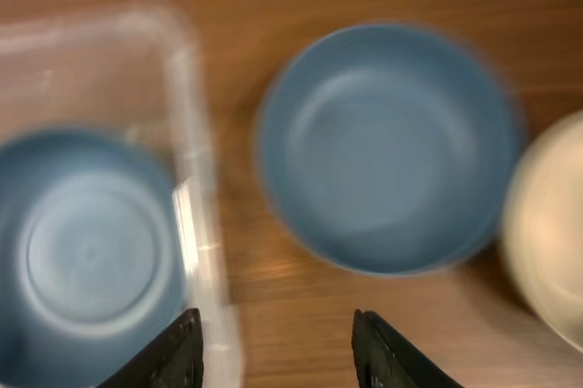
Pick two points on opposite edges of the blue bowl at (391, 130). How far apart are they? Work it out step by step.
Actual size ≈ 20.9 cm
Edge pixels: (261, 111), (506, 185)
Size in the image = sqrt((506 - 261)^2 + (185 - 111)^2) = 256 px
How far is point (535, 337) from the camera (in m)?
0.305
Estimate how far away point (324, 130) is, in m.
0.333
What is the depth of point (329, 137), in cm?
33.2
